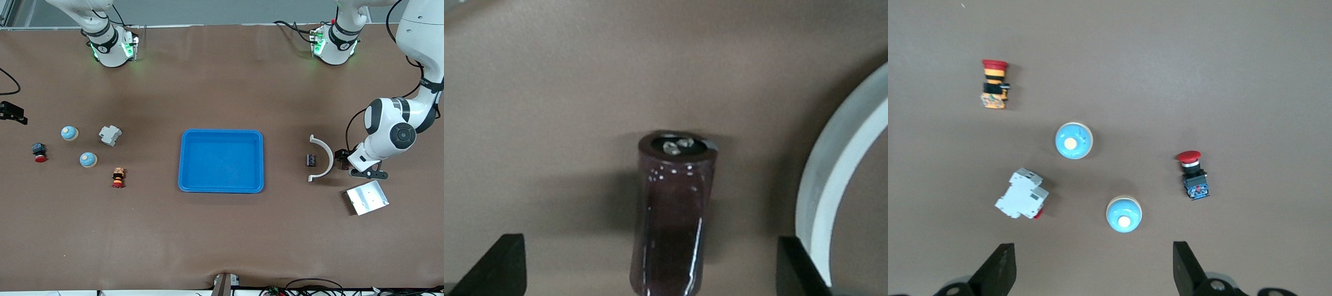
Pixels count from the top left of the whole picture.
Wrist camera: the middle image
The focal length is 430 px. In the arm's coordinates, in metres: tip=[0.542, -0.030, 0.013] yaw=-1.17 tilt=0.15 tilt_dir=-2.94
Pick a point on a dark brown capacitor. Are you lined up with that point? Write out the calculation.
Dark brown capacitor: at (676, 216)
Going straight down, the gripper lands at: (651, 259)
Gap right in the picture ≈ 0.010 m
Gap up in the picture ≈ 0.021 m
Picture right, in the arm's axes = (cos(yaw), sin(yaw)) = (cos(-1.17), sin(-1.17)) = (0.390, -0.921)
Picture up, in the arm's axes = (-sin(yaw), cos(yaw)) = (0.921, 0.390)
Move = gap right × picture right + gap up × picture up = 0.010 × (0.390, -0.921) + 0.021 × (0.921, 0.390) = (0.023, -0.001) m
New position = tip + move = (0.542, -0.030) + (0.023, -0.001) = (0.565, -0.031) m
Distance to move = √(0.023² + (-0.001)²) = 0.023 m
Lined up (within 0.02 m)? 0.023 ≥ 0.02, so no
